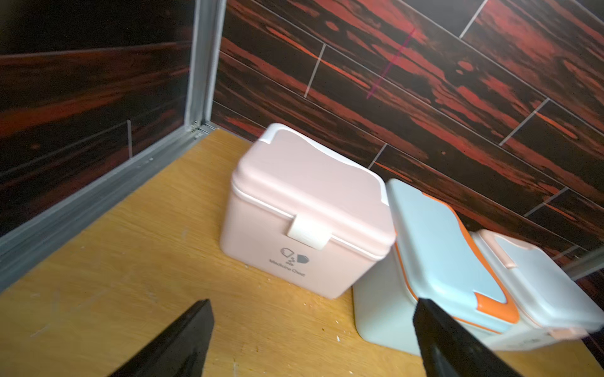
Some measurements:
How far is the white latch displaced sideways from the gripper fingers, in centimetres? left: 0.2
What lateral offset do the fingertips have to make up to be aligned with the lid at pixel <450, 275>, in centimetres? right: 16.6
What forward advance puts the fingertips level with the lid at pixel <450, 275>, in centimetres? 11.9
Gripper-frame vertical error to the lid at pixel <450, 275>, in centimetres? down: 10.9
